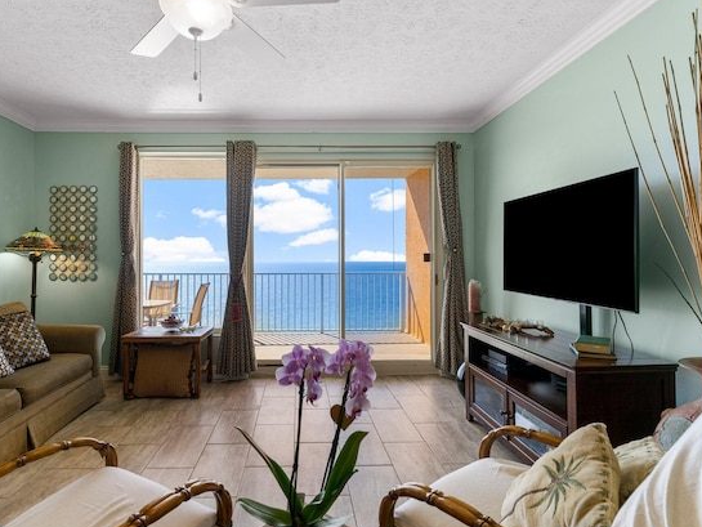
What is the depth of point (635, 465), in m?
1.080
